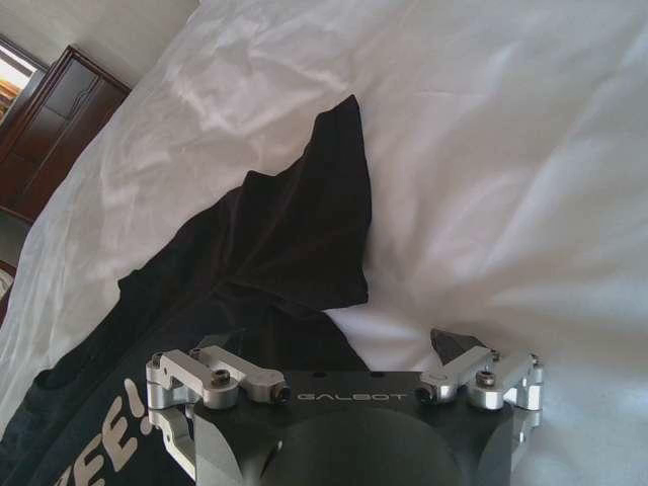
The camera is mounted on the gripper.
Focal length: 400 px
In the depth comparison of the surface at (369, 215) and the surface at (402, 285), the closer one is the surface at (402, 285).
Judging by eye, the surface at (577, 427) is 6 inches from the camera.
In terms of distance to the camera, between the surface at (505, 69) and the surface at (101, 255) the larger belongs to the surface at (101, 255).
The camera sees the surface at (615, 315) at a depth of 6 inches.
From the lens, the surface at (556, 31) is about 8 inches away.
Measured in 3D, the distance from the surface at (402, 285) to the surface at (577, 427) is 4 inches.
